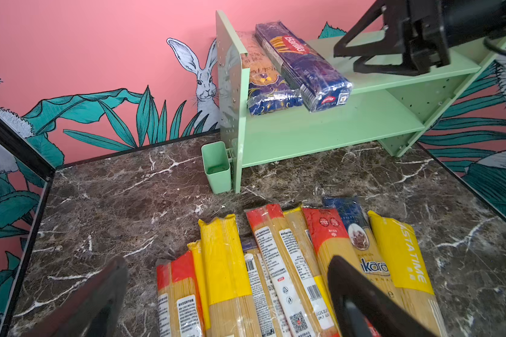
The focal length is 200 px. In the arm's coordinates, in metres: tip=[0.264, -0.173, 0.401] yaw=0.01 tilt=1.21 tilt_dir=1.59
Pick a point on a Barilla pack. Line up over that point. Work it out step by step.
Barilla pack: at (309, 73)
Spot straight below the gripper: (226, 327)
Gap right in the image: about 0.133 m
Gap up in the image: about 0.270 m
Image right, in the arm's axes = (cos(yaw), sin(yaw)) = (cos(0.01), sin(0.01)) = (1.000, 0.010)
Image up, in the arm's axes = (-sin(yaw), cos(yaw)) = (-0.010, 1.000)
Move = gap right * image right + gap up * image up = 0.133 * (1.000, 0.010) + 0.270 * (-0.010, 1.000) = (0.130, 0.271) m
Goal = tip + move = (0.264, -0.173) + (0.130, 0.271) = (0.394, 0.098) m
Length of the move = sqrt(0.130^2 + 0.271^2) = 0.301 m
Lined up to begin with (within 0.02 m)? 0.301 >= 0.02, so no
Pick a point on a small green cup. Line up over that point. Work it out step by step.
Small green cup: at (215, 157)
Spot straight below the gripper: (226, 327)
Gap right in the image: about -0.027 m
Gap up in the image: about 0.327 m
Image right, in the arm's axes = (cos(yaw), sin(yaw)) = (cos(0.01), sin(0.01)) = (1.000, 0.010)
Image up, in the arm's axes = (-sin(yaw), cos(yaw)) = (-0.010, 1.000)
Move = gap right * image right + gap up * image up = -0.027 * (1.000, 0.010) + 0.327 * (-0.010, 1.000) = (-0.030, 0.327) m
Goal = tip + move = (0.264, -0.173) + (-0.030, 0.327) = (0.234, 0.154) m
Length of the move = sqrt((-0.030)^2 + 0.327^2) = 0.328 m
Lined up to begin with (within 0.02 m)? 0.328 >= 0.02, so no
